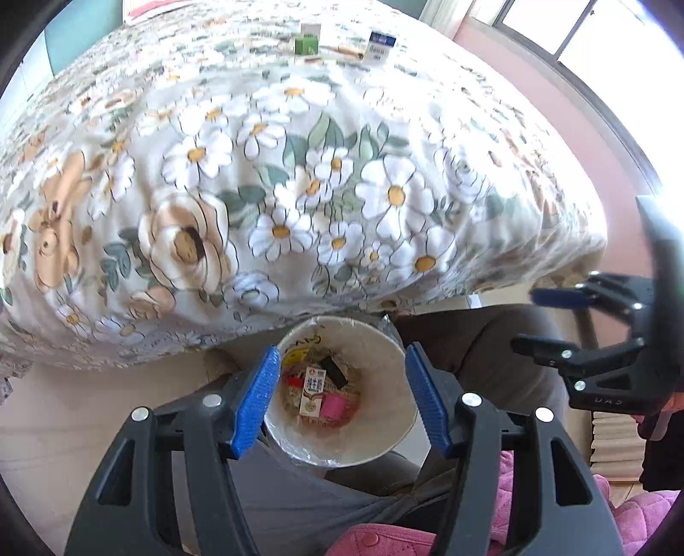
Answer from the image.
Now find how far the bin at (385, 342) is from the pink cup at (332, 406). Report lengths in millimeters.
265
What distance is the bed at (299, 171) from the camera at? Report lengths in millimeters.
194
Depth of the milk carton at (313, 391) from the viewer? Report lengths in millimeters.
583
